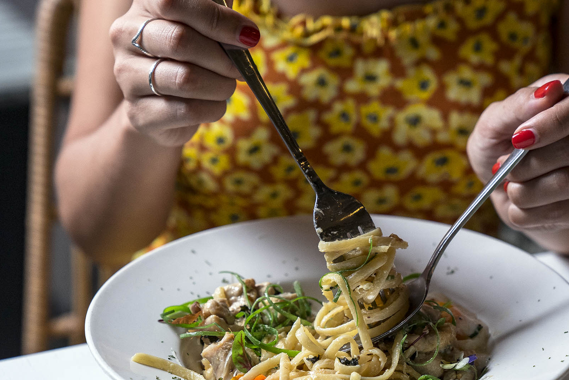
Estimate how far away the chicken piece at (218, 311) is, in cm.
65.2
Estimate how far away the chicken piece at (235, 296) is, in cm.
67.4
